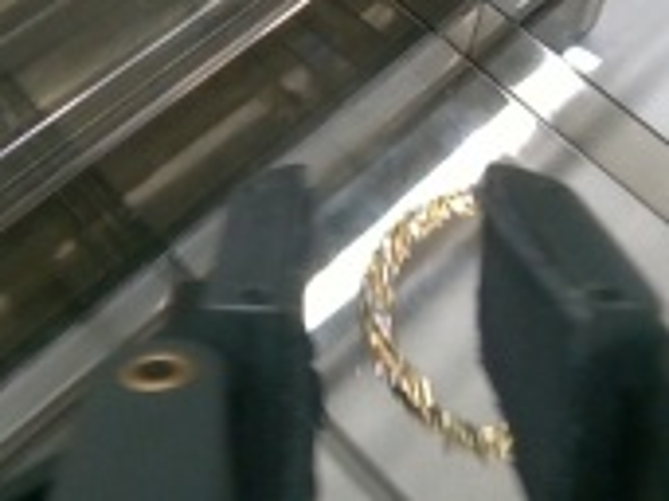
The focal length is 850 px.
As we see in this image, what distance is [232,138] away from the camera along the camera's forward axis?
23.5 cm

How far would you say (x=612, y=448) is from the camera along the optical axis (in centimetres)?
7.9

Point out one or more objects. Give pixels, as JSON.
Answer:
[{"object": "gold twisted bracelet", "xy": [416, 342]}]

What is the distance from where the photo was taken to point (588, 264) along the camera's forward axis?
0.082 m

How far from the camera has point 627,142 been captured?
9.47 inches

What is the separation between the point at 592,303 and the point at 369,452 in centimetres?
13.6

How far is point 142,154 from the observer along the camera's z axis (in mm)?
233

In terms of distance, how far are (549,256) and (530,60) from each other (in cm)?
18.2

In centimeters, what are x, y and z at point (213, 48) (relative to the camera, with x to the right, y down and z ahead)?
(-1.8, -3.1, 12.6)

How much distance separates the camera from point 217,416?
2.64 inches

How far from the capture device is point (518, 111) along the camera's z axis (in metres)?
0.245

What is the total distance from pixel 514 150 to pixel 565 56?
1.50 inches

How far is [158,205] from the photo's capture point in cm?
22.6

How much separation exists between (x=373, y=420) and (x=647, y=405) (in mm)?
136

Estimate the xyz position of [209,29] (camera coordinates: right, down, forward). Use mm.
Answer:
(-19, -34, 127)
